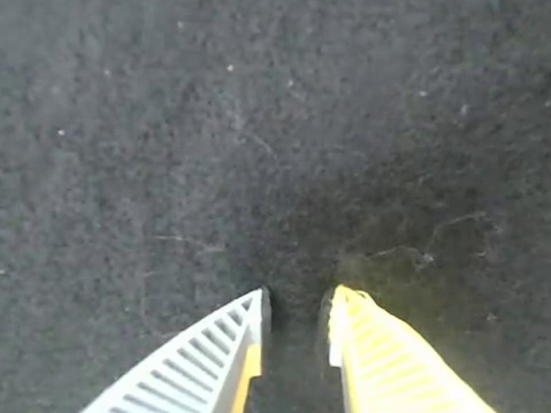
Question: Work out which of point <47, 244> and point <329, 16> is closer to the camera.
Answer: Closer: point <329, 16>

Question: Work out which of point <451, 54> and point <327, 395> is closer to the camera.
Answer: Closer: point <451, 54>

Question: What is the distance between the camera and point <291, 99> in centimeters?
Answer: Approximately 11.4 centimeters.

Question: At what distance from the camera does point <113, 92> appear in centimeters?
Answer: 11.8 centimeters from the camera.

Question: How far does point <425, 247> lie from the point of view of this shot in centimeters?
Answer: About 12.9 centimeters.

